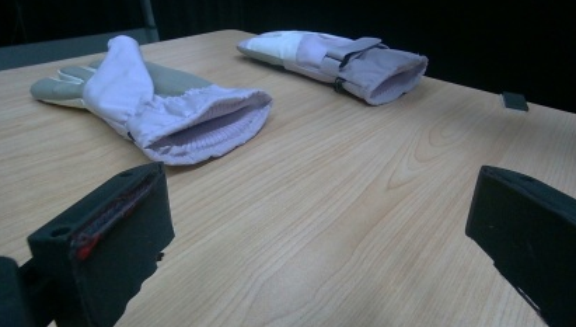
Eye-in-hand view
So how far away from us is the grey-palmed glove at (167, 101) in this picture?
21.8 centimeters

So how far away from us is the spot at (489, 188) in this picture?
8.0 centimeters

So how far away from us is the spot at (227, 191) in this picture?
20.0 centimeters

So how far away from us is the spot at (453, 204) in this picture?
19.3 centimeters

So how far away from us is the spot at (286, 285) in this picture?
14.4 centimeters

